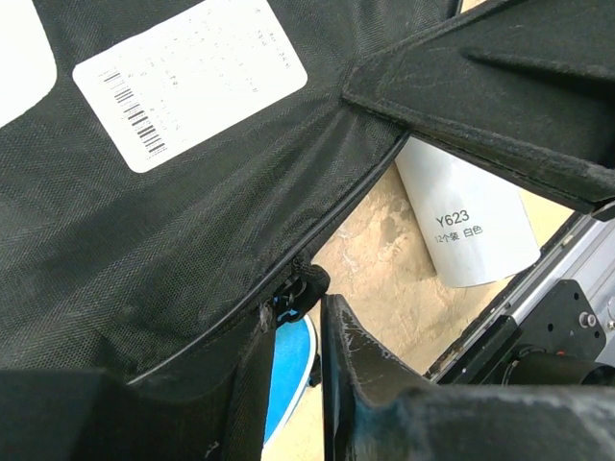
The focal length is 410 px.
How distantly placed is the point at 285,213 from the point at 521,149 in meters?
0.067

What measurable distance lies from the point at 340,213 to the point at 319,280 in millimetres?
23

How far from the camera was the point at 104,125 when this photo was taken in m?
0.123

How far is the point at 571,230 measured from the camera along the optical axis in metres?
0.354

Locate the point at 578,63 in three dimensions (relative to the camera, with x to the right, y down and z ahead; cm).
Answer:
(6.5, -4.0, 9.6)

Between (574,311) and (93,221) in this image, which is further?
(574,311)

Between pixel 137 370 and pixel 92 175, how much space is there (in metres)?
0.058

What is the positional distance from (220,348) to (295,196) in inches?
2.06

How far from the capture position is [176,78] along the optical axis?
128 mm

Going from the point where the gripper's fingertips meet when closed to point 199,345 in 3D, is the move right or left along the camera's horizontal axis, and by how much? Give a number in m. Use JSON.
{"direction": "left", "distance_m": 0.032}

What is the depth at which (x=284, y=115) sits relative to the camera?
132 mm

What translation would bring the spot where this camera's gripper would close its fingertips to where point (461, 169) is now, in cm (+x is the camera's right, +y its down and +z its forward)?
(9.1, -6.2, 9.0)

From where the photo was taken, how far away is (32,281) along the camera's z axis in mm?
114

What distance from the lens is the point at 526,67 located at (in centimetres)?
10.5

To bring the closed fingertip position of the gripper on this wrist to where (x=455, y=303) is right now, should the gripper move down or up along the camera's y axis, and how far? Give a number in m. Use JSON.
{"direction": "down", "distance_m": 0.028}

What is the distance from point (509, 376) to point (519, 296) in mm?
70

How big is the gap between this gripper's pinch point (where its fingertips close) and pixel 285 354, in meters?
0.089

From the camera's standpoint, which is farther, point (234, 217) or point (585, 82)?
point (234, 217)

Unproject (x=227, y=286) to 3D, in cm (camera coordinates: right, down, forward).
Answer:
(-2.4, 1.7, 12.4)

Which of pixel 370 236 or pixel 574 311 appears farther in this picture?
pixel 574 311

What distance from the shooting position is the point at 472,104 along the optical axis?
0.113 m

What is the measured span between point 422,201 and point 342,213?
0.142 meters

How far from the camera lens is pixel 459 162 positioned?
23.8 centimetres

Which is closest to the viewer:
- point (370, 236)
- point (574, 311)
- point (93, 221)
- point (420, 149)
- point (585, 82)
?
point (585, 82)

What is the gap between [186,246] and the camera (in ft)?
0.396

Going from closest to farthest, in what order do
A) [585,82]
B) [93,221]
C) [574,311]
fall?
[585,82]
[93,221]
[574,311]

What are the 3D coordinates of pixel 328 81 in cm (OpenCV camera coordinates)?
(0.7, -4.8, 13.4)
